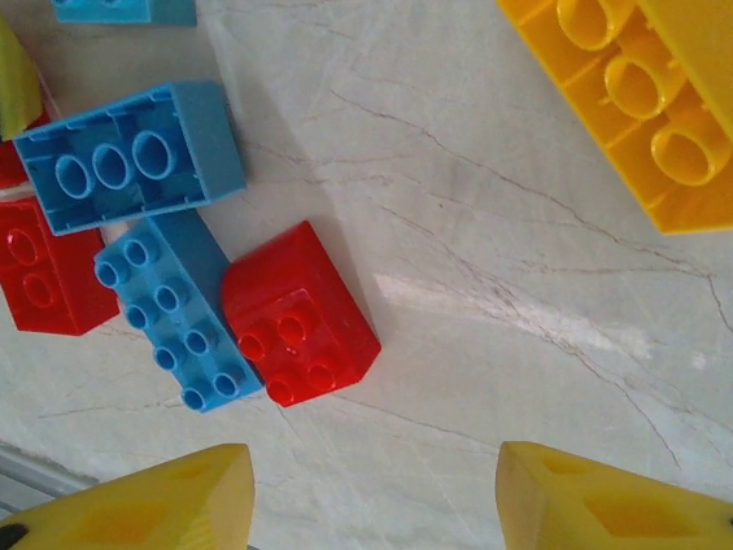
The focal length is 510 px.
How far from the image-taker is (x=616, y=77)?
0.316ft

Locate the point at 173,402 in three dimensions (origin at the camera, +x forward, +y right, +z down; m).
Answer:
(0.206, -0.078, 0.052)

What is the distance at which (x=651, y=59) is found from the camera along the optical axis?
88 mm

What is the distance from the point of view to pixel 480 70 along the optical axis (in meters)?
0.122

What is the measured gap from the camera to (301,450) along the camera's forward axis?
19.0cm

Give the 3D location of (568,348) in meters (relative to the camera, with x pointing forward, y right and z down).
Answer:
(0.140, 0.056, 0.020)

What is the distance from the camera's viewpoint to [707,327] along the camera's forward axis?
126 millimetres

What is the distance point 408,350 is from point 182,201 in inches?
3.12

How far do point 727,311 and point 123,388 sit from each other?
0.214 m

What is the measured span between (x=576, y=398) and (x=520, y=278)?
4.0 cm

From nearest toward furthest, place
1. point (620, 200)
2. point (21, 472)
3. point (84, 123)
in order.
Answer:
point (620, 200), point (84, 123), point (21, 472)

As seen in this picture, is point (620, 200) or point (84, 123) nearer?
point (620, 200)

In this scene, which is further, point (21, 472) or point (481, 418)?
point (21, 472)

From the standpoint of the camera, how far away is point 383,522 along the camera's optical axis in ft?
0.621

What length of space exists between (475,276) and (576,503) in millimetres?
81

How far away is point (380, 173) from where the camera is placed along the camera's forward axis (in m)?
0.140

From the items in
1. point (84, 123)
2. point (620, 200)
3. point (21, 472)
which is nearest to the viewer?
point (620, 200)

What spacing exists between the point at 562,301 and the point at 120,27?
0.496 feet

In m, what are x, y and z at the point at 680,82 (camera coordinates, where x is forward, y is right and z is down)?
(0.089, 0.055, -0.034)

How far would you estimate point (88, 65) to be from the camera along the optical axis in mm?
160

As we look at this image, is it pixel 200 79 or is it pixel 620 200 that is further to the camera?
pixel 200 79

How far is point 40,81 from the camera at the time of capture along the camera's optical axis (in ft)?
0.553

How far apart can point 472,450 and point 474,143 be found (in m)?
0.097
